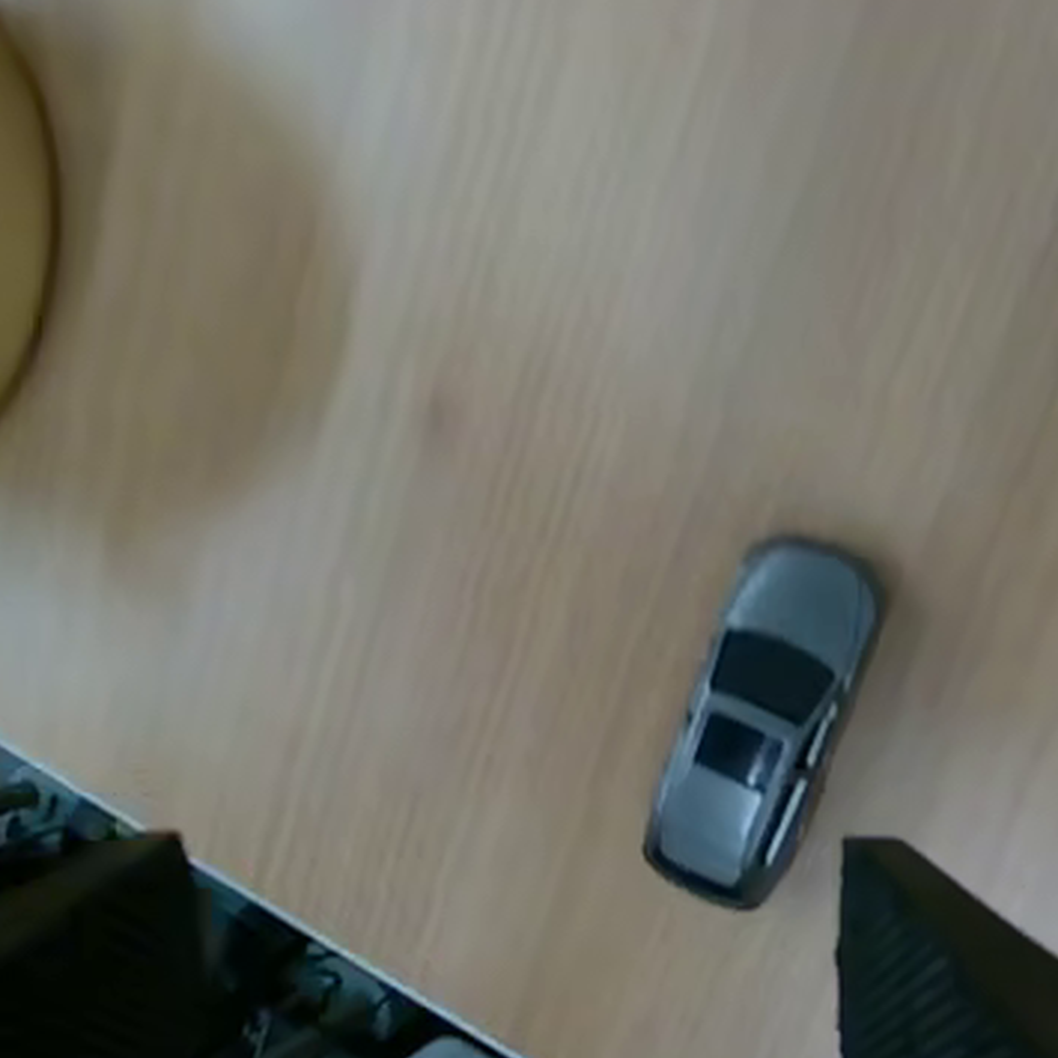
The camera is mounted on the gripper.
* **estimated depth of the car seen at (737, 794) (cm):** 20
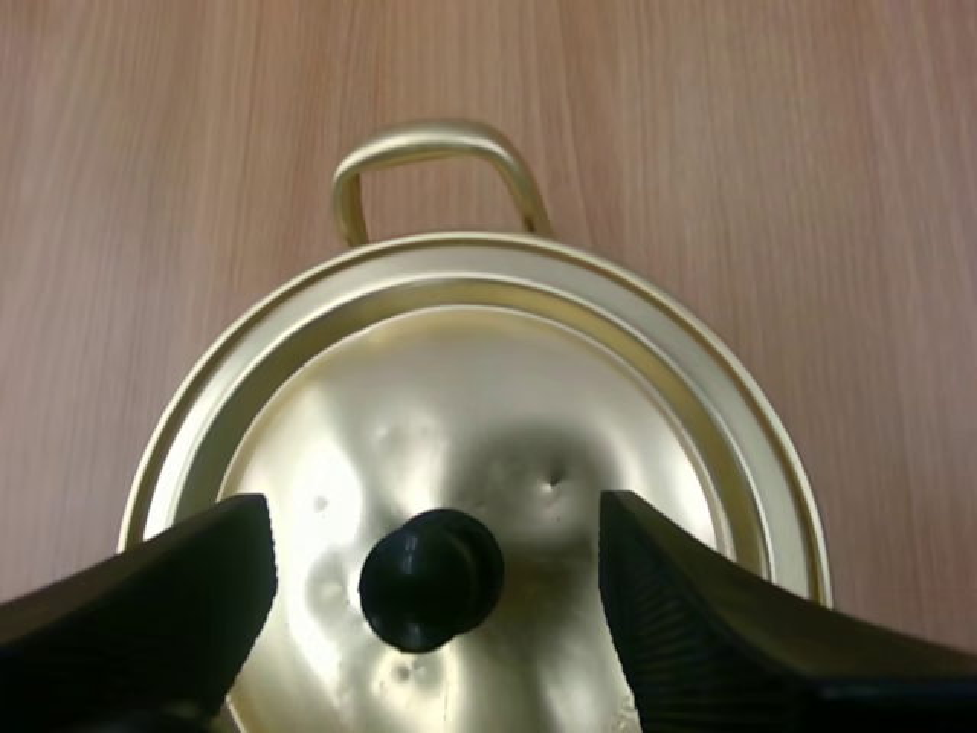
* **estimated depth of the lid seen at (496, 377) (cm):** 15
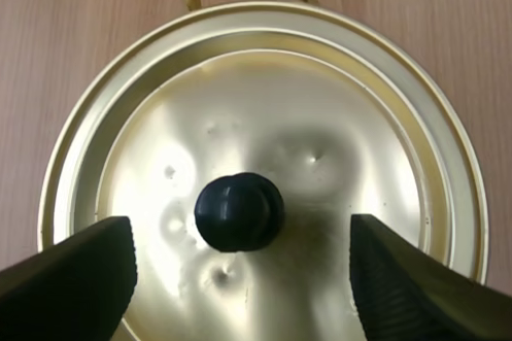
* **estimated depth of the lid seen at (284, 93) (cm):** 16
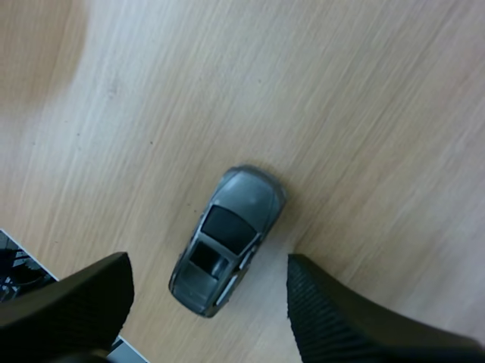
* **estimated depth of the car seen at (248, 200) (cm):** 9
